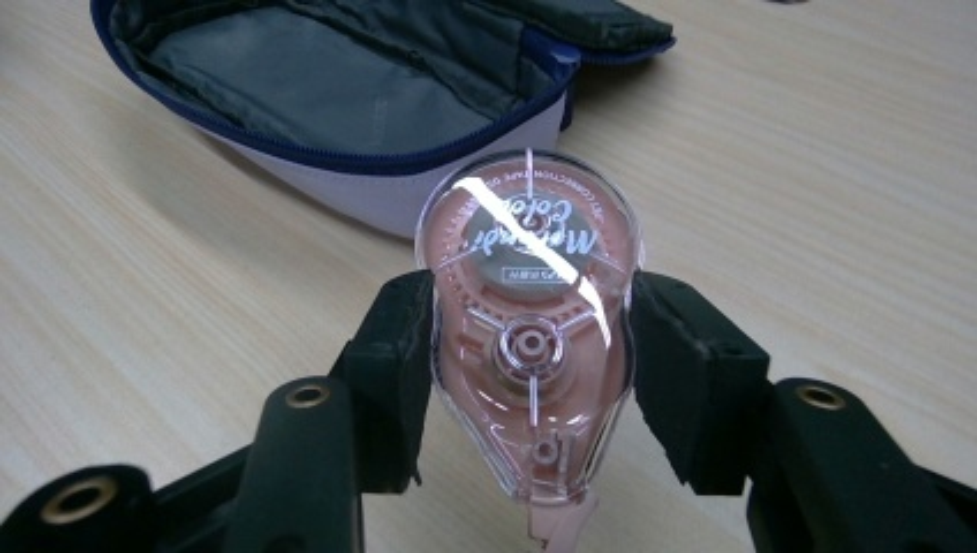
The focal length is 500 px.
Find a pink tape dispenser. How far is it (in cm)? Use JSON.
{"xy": [526, 229], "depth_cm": 9.0}
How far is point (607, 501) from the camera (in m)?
0.151
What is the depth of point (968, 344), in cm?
18.0
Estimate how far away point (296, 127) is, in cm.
22.7
